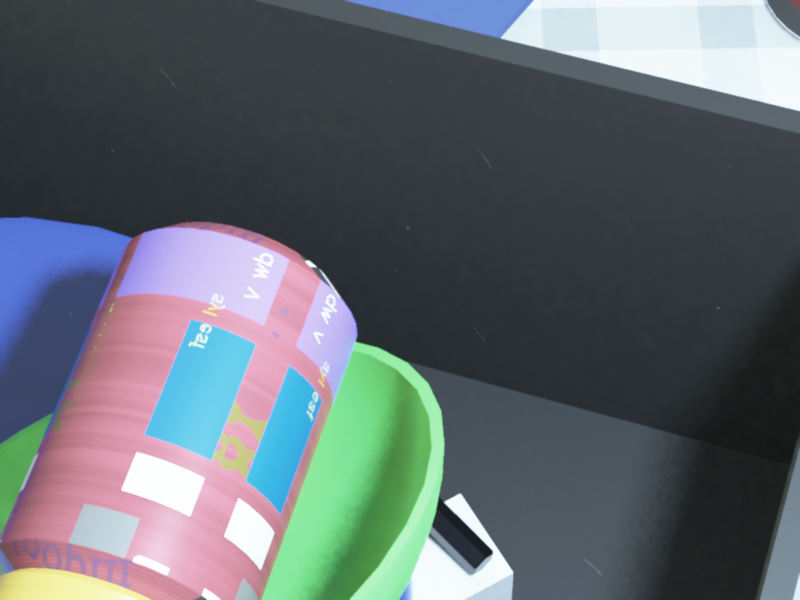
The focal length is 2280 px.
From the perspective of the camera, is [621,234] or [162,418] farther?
[621,234]

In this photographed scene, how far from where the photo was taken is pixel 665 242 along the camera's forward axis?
2.093ft

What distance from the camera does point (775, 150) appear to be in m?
0.59

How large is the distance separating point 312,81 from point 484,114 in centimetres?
5.0

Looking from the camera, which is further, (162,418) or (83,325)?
(83,325)

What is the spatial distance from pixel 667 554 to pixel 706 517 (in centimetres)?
1.8

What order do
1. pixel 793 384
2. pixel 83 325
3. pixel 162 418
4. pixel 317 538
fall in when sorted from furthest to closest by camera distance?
pixel 793 384 → pixel 83 325 → pixel 317 538 → pixel 162 418

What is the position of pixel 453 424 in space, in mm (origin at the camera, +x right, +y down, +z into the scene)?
(17, 40, 727)

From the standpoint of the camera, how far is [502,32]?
0.81m

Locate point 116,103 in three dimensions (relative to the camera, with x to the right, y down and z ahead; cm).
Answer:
(-8.3, -5.7, 66.8)

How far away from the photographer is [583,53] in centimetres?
81.0

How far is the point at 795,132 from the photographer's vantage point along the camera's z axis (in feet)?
1.90

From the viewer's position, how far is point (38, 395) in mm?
631

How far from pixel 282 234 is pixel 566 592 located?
0.14m

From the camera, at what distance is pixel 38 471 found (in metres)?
0.53

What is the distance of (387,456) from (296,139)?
119 millimetres

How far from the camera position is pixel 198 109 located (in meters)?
0.66

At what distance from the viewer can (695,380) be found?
2.275ft

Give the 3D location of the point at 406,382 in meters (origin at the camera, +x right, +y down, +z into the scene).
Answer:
(0.002, 0.020, 0.566)

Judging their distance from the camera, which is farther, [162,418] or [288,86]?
[288,86]

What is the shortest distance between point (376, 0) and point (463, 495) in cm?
20.1

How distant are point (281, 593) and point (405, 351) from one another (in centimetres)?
17.3

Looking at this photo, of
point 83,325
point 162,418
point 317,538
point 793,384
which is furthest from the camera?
point 793,384
